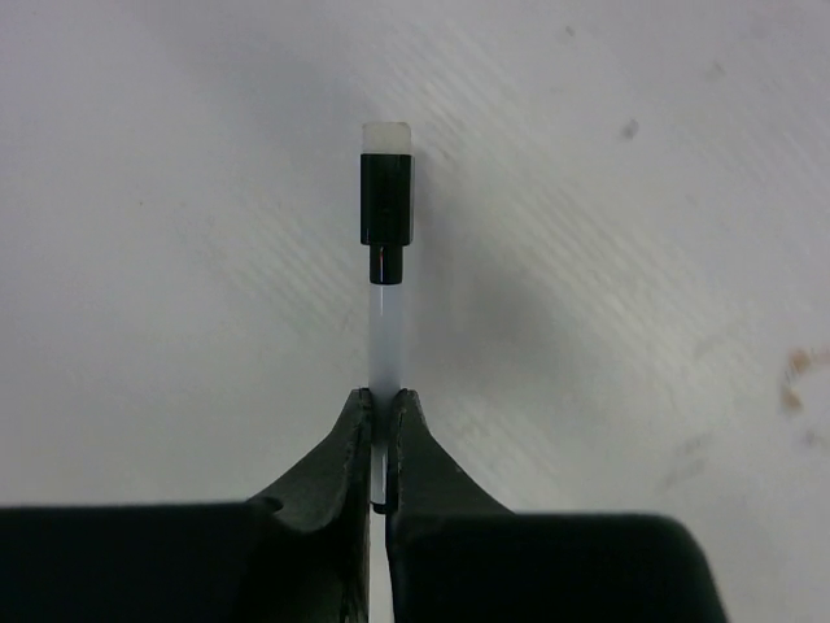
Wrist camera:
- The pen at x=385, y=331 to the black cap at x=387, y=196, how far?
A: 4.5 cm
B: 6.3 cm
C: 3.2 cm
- A
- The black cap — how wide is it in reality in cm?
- 1.3 cm.
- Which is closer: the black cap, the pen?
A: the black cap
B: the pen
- A
